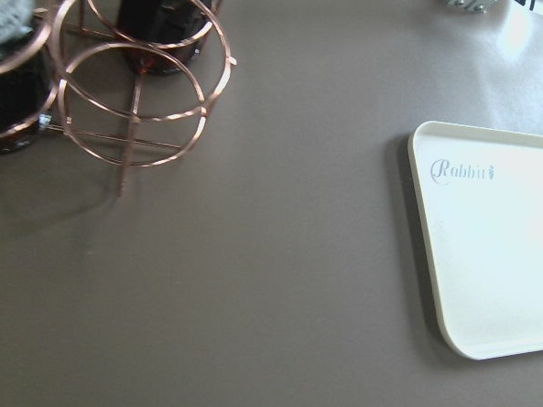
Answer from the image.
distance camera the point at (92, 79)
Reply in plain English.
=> The point at (92, 79) is at a depth of 31.6 cm.
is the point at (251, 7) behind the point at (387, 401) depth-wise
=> Yes.
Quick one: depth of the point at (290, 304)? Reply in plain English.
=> In camera coordinates, the point at (290, 304) has a depth of 32.3 cm.
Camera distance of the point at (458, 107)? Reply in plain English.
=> Along the camera's viewing axis, the point at (458, 107) is 46.1 cm out.
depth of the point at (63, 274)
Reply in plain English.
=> The camera is separated from the point at (63, 274) by 27.1 cm.
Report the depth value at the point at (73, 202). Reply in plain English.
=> In this image, the depth of the point at (73, 202) is roughly 28.6 cm.
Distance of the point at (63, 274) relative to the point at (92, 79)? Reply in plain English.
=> The actual distance between the point at (92, 79) and the point at (63, 274) is close to 14.6 cm.
